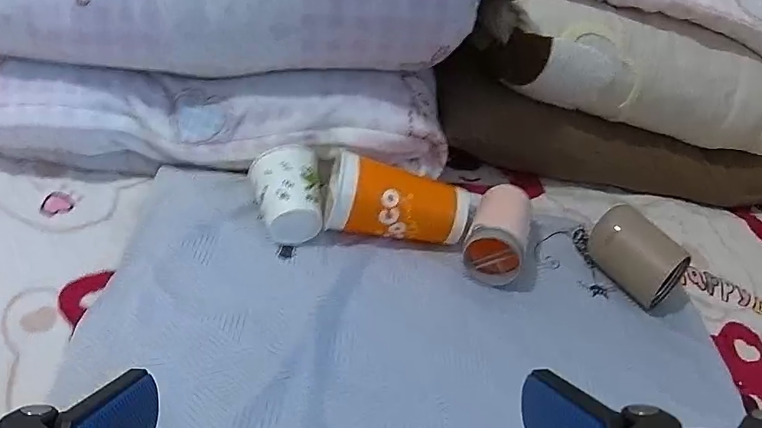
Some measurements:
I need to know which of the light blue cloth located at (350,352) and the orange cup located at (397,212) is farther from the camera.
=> orange cup
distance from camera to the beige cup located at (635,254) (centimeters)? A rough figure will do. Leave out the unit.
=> 53
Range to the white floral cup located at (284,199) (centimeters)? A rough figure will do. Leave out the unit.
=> 53
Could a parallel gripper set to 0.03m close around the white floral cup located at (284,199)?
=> No.
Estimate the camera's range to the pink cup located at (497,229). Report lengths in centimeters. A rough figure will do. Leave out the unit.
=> 53
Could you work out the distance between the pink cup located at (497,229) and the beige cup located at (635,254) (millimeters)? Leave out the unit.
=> 159
